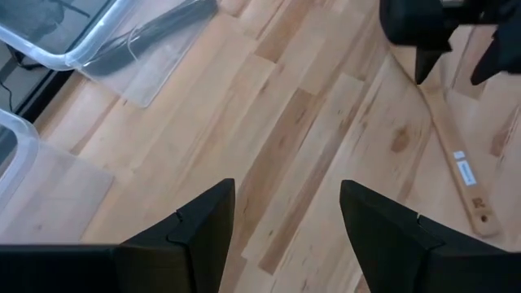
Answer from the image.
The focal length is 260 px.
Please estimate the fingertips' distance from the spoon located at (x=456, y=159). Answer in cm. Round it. ~32 cm
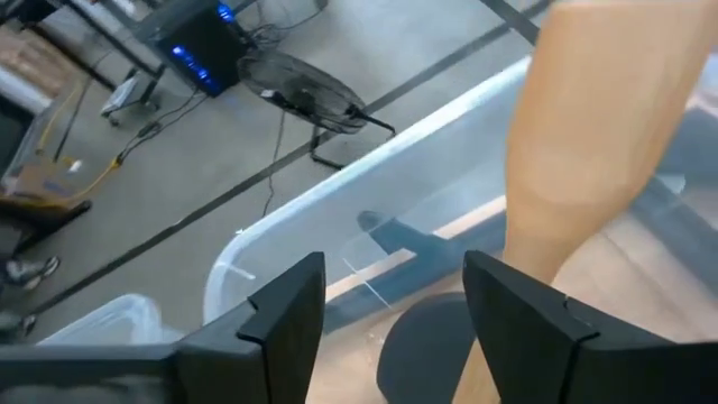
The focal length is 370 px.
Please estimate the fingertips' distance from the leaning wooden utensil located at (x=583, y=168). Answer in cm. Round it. ~10 cm
